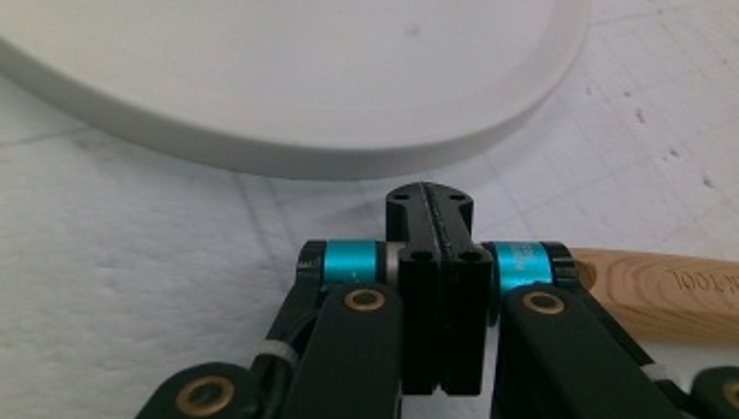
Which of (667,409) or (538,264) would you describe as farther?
(538,264)

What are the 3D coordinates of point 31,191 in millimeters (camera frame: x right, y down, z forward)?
(-67, -4, 96)

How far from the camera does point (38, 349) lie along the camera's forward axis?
85mm

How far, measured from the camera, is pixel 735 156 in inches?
6.63

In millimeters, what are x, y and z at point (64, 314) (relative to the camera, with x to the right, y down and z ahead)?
(-56, 19, 88)

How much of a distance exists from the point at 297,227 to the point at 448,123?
0.151 ft

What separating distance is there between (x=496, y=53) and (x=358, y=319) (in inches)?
4.06

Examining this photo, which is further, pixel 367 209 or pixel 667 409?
pixel 367 209

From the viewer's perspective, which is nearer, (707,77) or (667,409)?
(667,409)

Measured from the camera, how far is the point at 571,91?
158 mm

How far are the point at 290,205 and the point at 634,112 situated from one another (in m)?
0.13

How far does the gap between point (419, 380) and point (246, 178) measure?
0.197 feet

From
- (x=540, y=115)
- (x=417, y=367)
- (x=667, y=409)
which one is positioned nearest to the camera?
(x=667, y=409)

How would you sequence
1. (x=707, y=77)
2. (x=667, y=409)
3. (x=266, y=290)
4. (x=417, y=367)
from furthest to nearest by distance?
(x=707, y=77) > (x=266, y=290) > (x=417, y=367) > (x=667, y=409)

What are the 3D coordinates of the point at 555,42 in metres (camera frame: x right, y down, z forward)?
(0.059, -0.053, 0.148)

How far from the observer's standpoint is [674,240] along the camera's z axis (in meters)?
0.14

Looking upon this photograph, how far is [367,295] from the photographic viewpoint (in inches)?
2.76

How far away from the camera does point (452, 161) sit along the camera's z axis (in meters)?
0.13

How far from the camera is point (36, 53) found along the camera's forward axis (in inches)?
3.80

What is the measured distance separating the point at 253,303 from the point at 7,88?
0.07 m

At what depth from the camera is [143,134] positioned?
104 mm

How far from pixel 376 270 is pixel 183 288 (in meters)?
0.04

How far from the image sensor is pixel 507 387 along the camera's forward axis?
0.07 meters
